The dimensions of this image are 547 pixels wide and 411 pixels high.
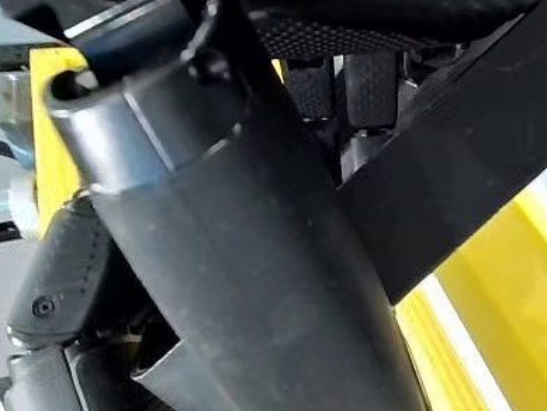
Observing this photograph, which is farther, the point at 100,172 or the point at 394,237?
the point at 394,237

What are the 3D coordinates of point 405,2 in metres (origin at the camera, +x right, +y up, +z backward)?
(0.019, 0.029, -0.058)

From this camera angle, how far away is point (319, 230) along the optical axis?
0.067 meters

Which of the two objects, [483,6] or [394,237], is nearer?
[483,6]

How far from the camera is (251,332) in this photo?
0.067 meters

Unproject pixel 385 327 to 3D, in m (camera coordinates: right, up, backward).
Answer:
(0.021, -0.022, -0.076)

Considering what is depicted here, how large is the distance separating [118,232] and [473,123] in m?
0.066

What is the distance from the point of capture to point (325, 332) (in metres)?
0.069

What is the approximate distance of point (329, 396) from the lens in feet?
0.236

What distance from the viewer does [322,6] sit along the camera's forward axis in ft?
0.196

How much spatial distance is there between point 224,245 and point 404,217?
0.135 feet

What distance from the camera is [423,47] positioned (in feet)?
0.244

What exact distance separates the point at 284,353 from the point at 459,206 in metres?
0.046

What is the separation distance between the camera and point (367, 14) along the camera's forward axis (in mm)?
61

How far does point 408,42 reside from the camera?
71mm

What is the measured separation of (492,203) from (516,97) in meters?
0.021

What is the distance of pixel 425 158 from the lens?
0.082 meters

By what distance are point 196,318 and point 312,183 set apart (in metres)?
0.028

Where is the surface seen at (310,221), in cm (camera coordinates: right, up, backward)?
(0.6, -0.2, -6.6)
